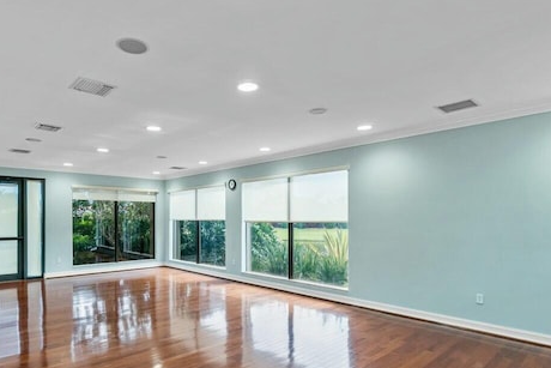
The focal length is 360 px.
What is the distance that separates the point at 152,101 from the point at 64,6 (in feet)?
5.46

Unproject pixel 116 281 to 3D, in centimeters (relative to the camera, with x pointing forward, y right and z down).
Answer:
(730, -346, 211)

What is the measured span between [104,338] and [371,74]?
3892 millimetres

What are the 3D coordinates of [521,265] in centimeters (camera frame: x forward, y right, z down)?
(429, 273, 93)

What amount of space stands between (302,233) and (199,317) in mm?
2596

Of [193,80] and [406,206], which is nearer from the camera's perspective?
[193,80]

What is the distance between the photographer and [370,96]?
3792mm

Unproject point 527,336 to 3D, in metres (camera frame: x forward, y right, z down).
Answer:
(4.18, 2.76, 1.70)

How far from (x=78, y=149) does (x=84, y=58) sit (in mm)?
3877

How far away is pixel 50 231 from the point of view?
25.5 ft

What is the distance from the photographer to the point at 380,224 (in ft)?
18.1

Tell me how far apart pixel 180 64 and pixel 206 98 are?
84cm

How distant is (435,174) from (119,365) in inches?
174

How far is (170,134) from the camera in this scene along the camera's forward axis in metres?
5.08

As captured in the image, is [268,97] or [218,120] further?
[218,120]

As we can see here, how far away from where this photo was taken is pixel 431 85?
356cm

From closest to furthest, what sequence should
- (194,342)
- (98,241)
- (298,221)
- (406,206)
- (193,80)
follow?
1. (193,80)
2. (194,342)
3. (406,206)
4. (298,221)
5. (98,241)

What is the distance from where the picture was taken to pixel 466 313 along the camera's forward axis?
15.1ft

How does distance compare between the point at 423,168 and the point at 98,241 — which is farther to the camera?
the point at 98,241

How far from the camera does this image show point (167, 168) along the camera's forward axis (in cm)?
832

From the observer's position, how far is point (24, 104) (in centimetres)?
361

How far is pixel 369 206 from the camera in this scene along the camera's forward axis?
5.64 meters

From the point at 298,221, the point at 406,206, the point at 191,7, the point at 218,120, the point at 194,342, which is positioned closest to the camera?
the point at 191,7
